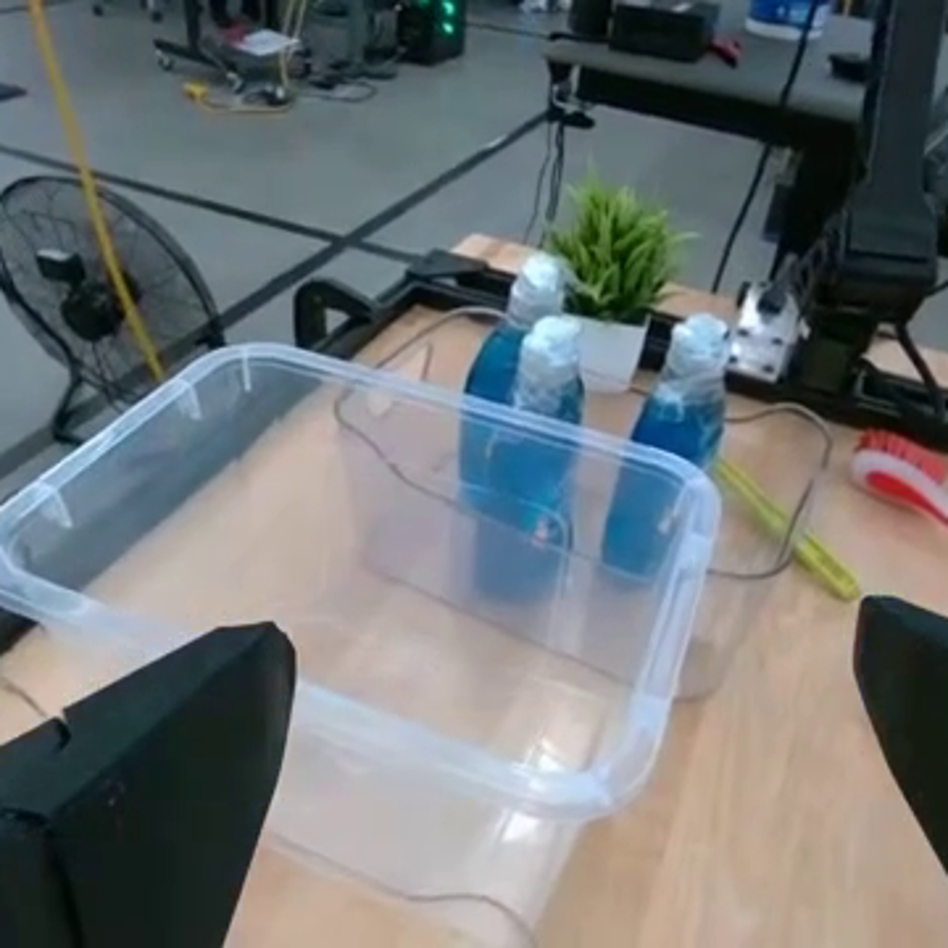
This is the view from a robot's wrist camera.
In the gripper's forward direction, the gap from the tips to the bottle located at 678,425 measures 0.343 m.
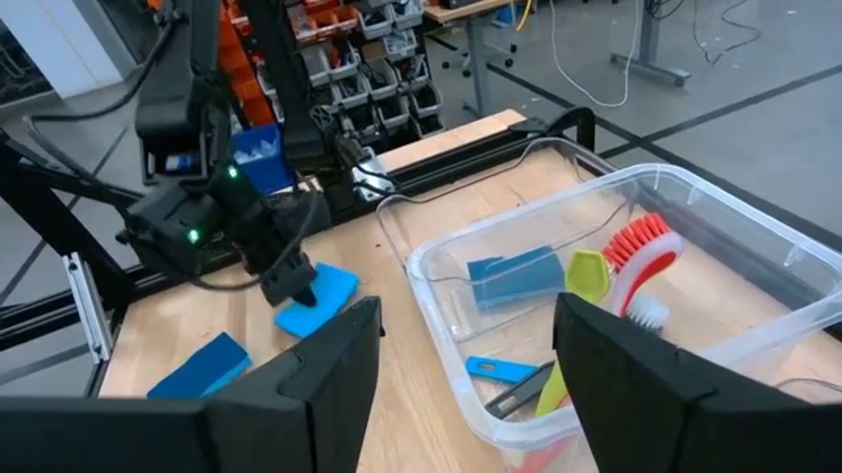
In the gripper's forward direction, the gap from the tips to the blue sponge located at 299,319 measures 0.352 m.
